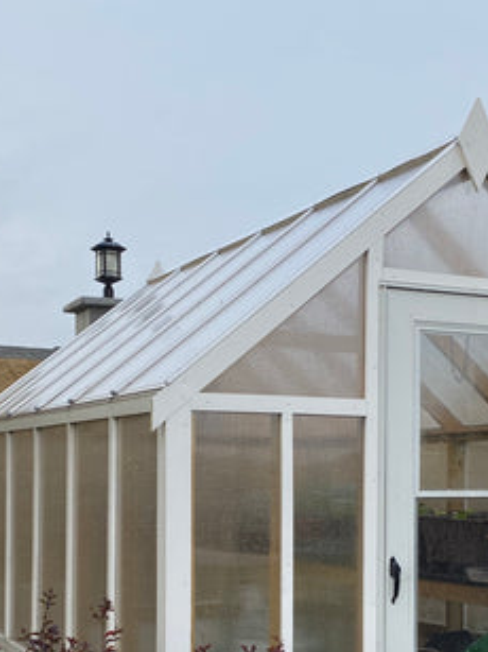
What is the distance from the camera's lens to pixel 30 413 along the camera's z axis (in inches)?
252

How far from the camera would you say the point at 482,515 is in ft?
15.8

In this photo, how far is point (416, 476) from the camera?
15.4 ft

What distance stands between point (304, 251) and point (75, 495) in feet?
5.72

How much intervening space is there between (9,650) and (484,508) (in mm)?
3373

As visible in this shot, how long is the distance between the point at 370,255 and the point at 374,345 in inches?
15.6

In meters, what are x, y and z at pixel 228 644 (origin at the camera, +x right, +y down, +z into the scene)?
(-0.07, 1.32, 4.28)

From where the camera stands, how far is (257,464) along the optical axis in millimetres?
4444

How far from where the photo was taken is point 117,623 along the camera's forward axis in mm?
4748

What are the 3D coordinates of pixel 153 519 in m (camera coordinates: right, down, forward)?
(-0.38, 0.81, 4.42)

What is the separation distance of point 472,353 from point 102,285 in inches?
246

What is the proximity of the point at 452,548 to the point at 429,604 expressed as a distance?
29 centimetres

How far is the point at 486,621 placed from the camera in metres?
4.78

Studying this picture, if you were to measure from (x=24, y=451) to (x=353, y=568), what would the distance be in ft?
9.32

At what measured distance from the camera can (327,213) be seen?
5.64 m

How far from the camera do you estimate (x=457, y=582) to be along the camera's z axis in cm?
474

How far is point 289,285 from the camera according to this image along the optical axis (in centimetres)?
458

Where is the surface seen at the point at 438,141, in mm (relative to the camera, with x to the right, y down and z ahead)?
(959, -892, 5326)
